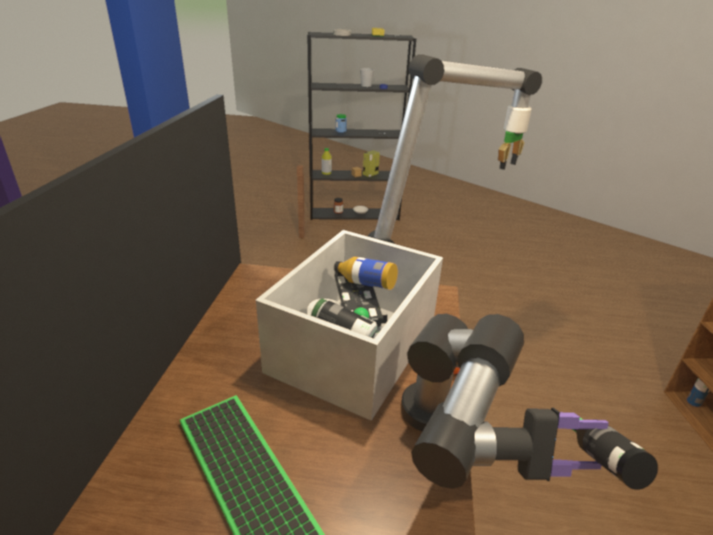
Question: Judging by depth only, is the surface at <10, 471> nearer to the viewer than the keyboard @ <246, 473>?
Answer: Yes

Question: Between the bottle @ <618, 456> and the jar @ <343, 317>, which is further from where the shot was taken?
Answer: jar

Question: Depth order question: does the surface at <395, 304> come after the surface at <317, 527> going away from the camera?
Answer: Yes

